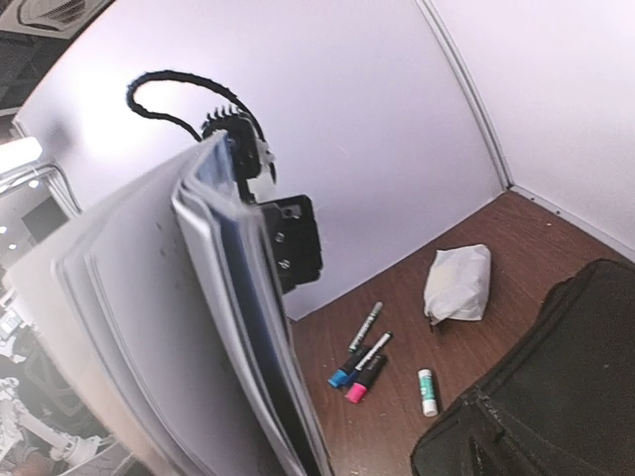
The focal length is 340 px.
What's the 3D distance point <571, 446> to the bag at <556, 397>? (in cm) 6.8
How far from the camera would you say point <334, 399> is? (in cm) 58.7
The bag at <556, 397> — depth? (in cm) 29.9
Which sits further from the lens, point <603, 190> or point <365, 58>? point <365, 58>
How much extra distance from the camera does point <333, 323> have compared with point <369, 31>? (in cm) 12.4
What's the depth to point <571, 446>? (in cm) 24.2
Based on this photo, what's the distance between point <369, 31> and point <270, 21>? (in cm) 22.0
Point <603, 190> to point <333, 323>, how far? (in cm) 64.5
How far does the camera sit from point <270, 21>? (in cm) 62.2
